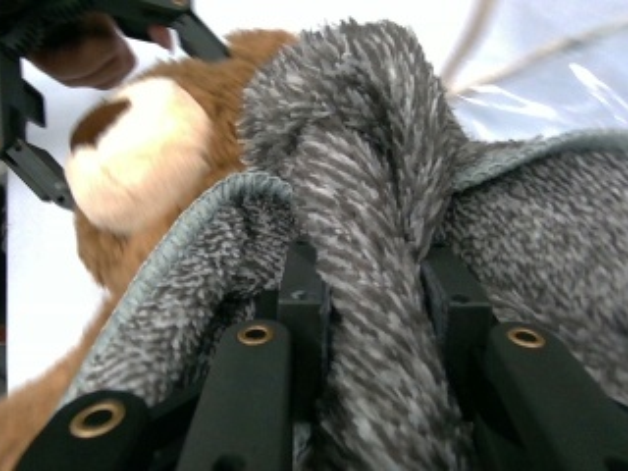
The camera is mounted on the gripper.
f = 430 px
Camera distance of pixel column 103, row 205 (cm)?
16.2 cm.

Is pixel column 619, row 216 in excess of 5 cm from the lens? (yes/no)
Yes.

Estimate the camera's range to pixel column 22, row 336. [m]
0.239 m.

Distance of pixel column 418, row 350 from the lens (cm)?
7.4 cm.

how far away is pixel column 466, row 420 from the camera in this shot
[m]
0.074 m.

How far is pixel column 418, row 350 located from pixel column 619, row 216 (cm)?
6.8 cm.

